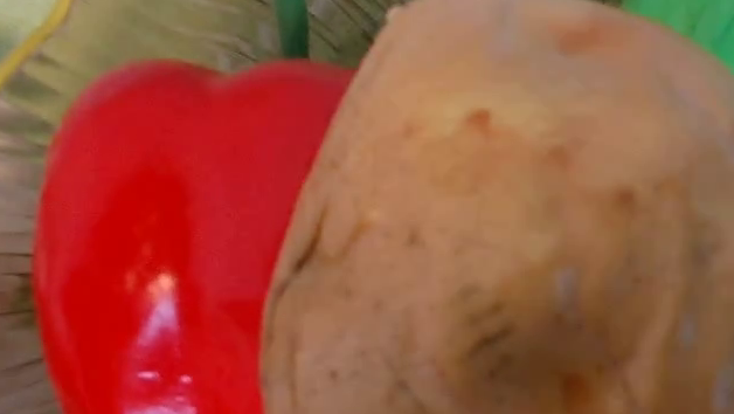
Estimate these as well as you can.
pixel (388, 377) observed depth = 9.7 cm
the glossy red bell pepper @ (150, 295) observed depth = 16.1 cm
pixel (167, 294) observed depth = 16.0 cm
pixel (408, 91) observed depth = 10.6 cm
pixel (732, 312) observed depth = 9.9 cm
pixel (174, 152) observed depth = 16.6 cm
